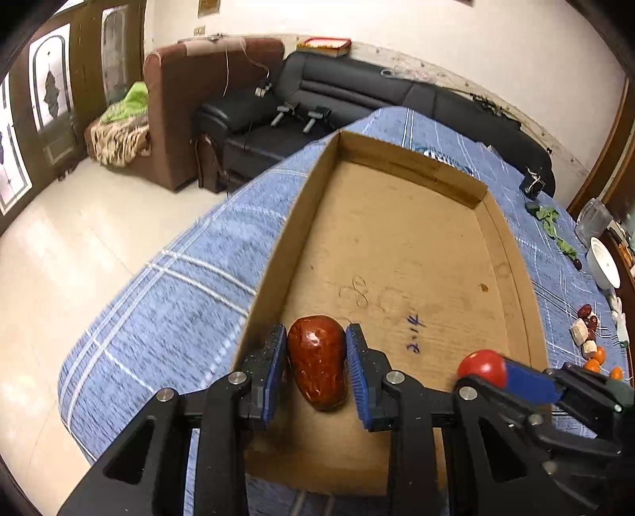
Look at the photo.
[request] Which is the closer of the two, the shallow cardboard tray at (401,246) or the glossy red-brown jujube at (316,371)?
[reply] the glossy red-brown jujube
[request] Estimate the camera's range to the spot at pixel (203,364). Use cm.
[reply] 11.2 centimetres
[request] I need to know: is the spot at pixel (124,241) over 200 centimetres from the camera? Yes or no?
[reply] no
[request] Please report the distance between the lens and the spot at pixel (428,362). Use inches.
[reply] 5.4 inches
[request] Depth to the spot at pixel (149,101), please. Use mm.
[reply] 821 millimetres
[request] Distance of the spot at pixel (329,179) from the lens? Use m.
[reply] 0.235 metres
